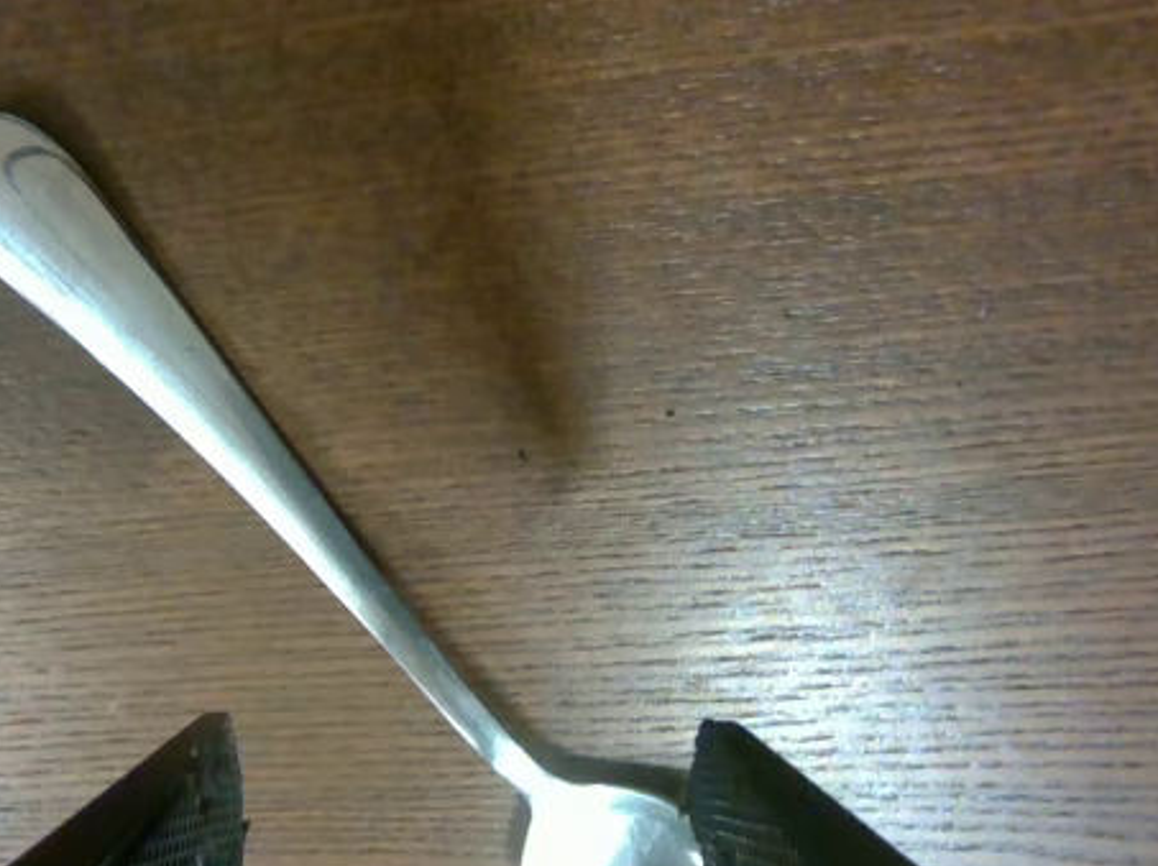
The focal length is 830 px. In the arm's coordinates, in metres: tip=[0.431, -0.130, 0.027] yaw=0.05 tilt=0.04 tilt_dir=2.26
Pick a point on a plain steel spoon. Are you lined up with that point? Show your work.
Plain steel spoon: pixel (609, 851)
Spot straight below the gripper: (469, 592)
Error right in the image: about 0.025 m
Error up in the image: about -0.052 m
Image right, in the arm's axes = (cos(yaw), sin(yaw)) = (cos(0.05), sin(0.05)) = (0.999, 0.050)
Image up, in the arm's axes = (-sin(yaw), cos(yaw)) = (-0.050, 0.999)
Move = error right * image right + error up * image up = 0.025 * (0.999, 0.050) + (-0.052) * (-0.050, 0.999) = (0.028, -0.051) m
New position = tip + move = (0.431, -0.130) + (0.028, -0.051) = (0.459, -0.181) m
Length of the move = sqrt(0.028^2 + (-0.051)^2) = 0.058 m
Lined up (within 0.02 m)? 0.058 >= 0.02, so no
